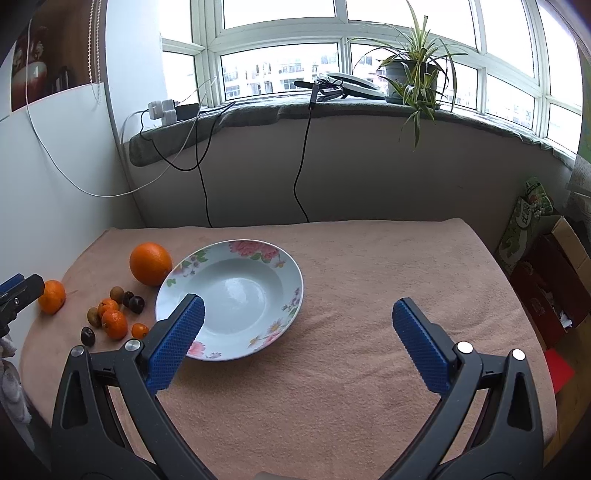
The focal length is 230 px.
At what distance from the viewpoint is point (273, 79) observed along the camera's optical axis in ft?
3.405

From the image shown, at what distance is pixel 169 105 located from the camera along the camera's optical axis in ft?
1.479

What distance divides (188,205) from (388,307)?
1.680 feet

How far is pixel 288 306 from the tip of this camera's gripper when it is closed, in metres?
0.108

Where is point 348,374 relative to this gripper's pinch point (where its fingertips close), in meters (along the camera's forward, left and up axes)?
(0.050, -0.047, -0.096)

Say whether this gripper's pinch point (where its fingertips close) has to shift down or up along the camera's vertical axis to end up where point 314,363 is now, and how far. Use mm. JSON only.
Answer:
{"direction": "down", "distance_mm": 90}

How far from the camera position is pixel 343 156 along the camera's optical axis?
452mm

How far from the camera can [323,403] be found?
0.157 m

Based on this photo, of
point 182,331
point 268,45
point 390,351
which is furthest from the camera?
point 268,45

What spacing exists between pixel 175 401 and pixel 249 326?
0.398ft

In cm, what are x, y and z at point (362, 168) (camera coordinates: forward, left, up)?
(46.3, -14.3, 13.9)

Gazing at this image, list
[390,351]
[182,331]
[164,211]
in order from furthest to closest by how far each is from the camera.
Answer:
[164,211] → [390,351] → [182,331]

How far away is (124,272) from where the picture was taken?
316 millimetres

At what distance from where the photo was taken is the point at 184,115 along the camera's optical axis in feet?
1.546

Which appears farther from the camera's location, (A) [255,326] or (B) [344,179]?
(B) [344,179]

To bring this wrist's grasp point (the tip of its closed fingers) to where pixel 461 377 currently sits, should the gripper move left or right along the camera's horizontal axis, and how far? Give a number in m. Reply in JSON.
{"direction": "right", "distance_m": 0.050}

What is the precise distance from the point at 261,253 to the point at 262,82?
1.148 metres

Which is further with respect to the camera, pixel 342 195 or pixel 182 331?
pixel 342 195

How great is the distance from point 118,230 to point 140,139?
23.9 cm

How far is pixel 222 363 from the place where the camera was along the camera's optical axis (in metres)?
0.193

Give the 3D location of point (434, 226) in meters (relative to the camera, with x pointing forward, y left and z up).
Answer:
(0.353, -0.245, 0.011)

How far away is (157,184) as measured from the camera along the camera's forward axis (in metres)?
0.518

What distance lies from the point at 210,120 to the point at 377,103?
35.5 cm

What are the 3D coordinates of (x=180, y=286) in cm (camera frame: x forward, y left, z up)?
(26.3, 15.2, -7.0)

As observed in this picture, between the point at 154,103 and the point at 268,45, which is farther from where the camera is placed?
the point at 268,45

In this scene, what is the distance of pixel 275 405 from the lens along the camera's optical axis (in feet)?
0.517

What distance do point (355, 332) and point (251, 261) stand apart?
161 mm
